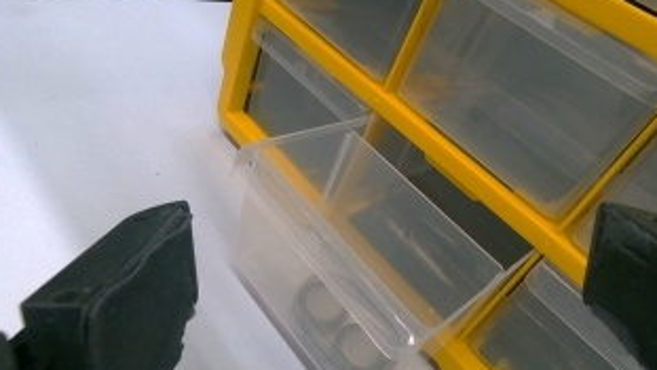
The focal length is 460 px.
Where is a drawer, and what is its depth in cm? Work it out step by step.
Position in the image: (539, 91)
Edge pixels: (425, 36), (620, 150)
Apparent size = √((620 − 425)² + (150 − 36)²) = 226 px
Real size ≈ 11.1 cm
Distance = focal length × real size / apparent size = 460 × 11.1 / 226 = 22.6 cm
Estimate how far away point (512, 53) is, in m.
0.216
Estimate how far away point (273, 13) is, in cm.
31.2
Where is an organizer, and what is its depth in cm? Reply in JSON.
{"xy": [550, 349], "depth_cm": 23.4}
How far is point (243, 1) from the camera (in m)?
0.322
